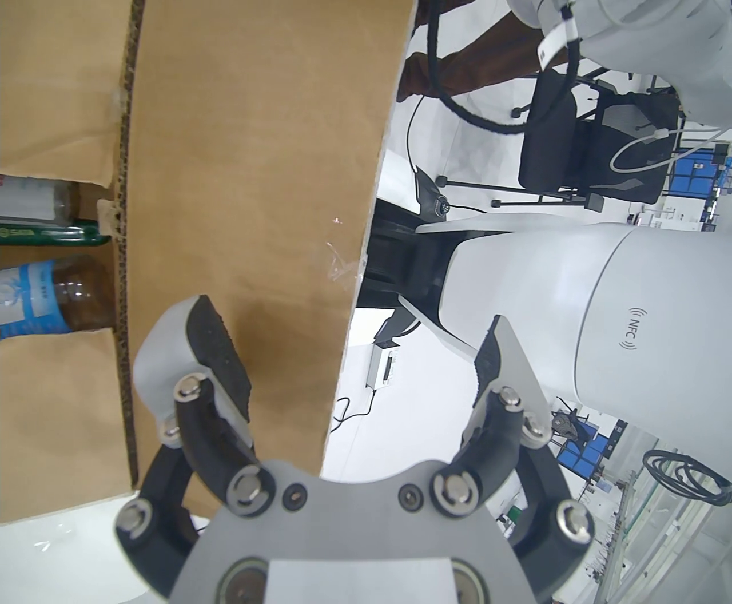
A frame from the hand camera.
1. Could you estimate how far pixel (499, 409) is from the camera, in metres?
around 0.081 m
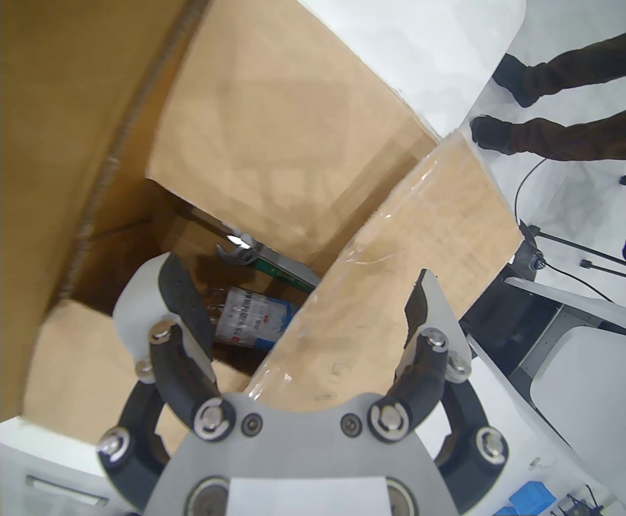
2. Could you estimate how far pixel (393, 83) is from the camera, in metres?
around 0.263 m
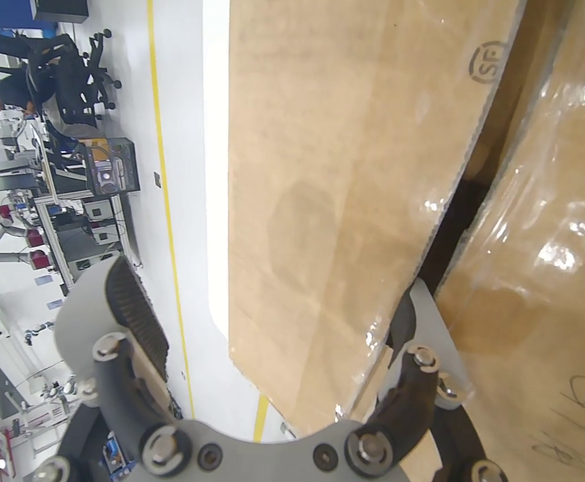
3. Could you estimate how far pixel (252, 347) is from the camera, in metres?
around 0.207 m
